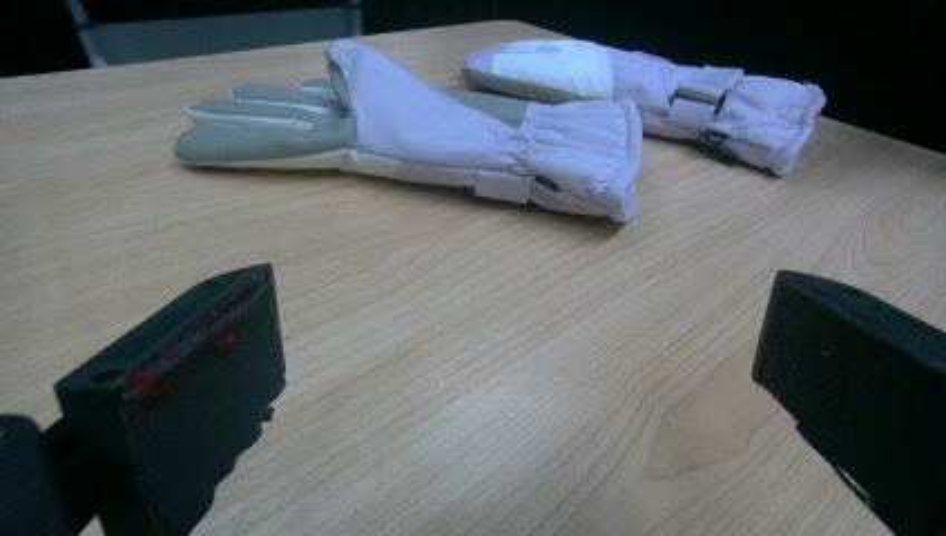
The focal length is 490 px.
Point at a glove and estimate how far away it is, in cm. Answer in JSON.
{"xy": [744, 115], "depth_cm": 29.3}
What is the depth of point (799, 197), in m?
0.275
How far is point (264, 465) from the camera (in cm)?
13.3
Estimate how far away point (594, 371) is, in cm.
16.6
